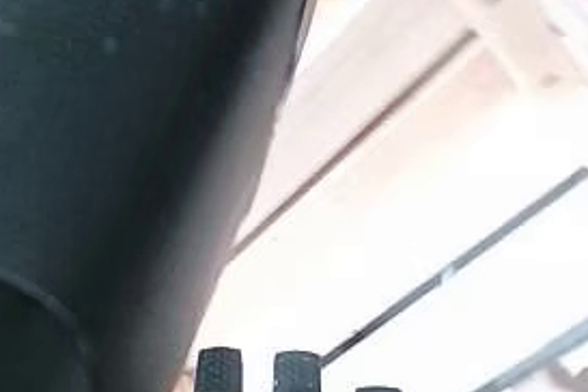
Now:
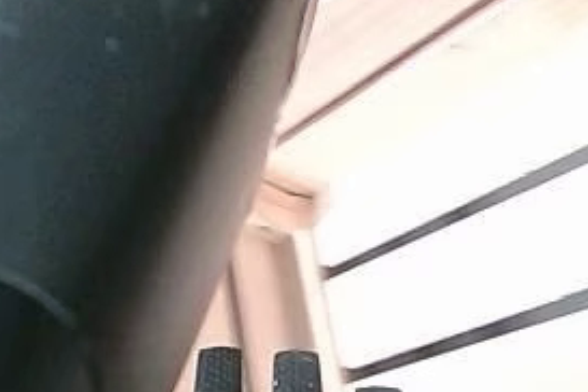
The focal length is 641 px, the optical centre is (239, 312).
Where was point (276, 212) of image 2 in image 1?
hidden
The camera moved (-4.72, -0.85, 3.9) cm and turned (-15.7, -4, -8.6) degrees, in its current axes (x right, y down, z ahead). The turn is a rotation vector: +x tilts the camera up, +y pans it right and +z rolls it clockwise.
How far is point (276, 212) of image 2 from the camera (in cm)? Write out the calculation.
In image 1: hidden, so can't triangulate
Estimated depth ≈ 43.3 cm
